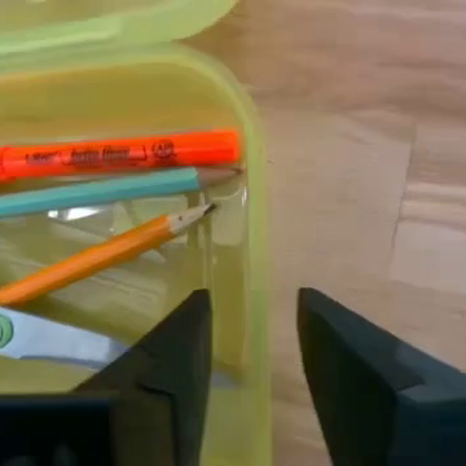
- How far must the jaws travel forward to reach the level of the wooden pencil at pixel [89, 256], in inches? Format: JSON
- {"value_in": 1.1}
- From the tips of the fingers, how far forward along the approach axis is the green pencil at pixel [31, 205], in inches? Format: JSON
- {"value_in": 1.4}
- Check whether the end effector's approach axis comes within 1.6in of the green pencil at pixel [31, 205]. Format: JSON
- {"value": false}
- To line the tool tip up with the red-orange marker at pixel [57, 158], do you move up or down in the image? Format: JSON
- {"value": "up"}
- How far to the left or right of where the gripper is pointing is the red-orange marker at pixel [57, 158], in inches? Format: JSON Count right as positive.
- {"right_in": -2.4}
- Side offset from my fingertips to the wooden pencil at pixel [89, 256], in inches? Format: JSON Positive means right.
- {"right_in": -2.1}
